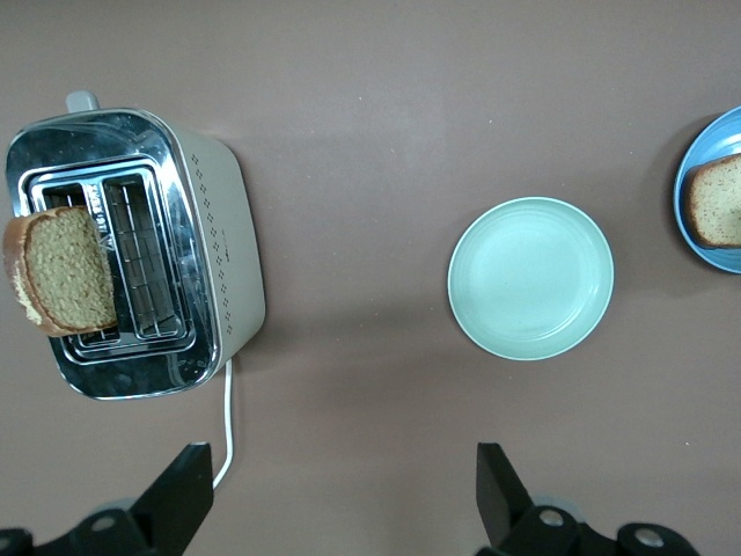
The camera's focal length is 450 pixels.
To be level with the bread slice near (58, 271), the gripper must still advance 19.8 centimetres.
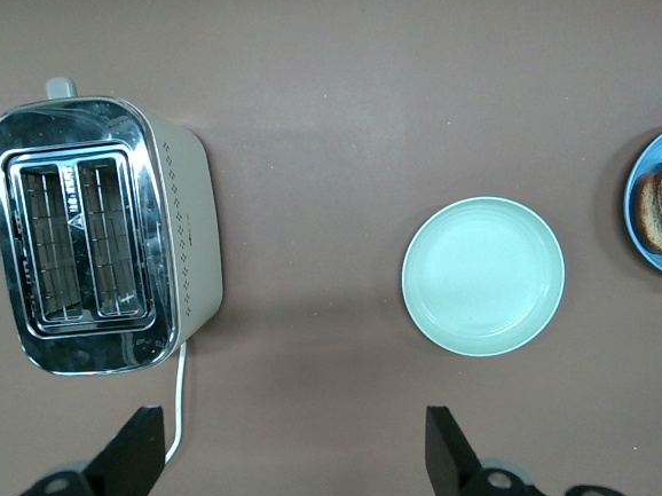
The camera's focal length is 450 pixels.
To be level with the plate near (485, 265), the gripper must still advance 39.7 centimetres.
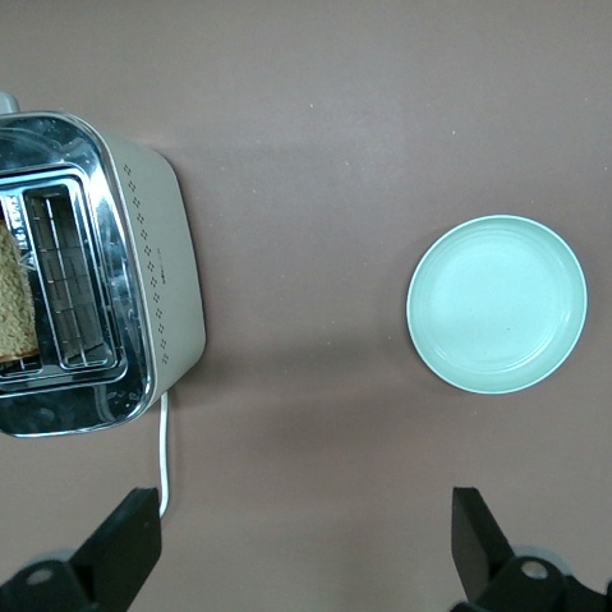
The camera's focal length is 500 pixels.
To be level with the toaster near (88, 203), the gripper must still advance 21.2 centimetres.
